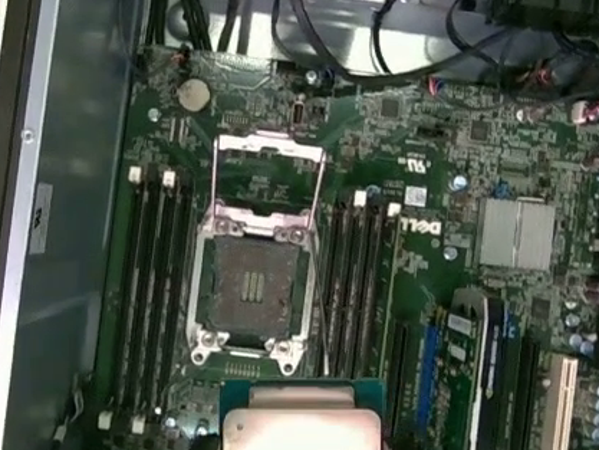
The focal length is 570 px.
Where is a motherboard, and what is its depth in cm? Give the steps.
Position in the image: (315, 226)
Edges: (108, 276), (596, 325)
Apparent span = sqrt((596 - 108)^2 + (325 - 276)^2) = 490 px
Actual span: about 30.8 cm
Depth = focal length * actual span / apparent span = 570 * 30.8 / 490 = 35.8 cm
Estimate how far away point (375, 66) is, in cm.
37.3
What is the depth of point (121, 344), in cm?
35.1
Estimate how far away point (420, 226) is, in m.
0.358
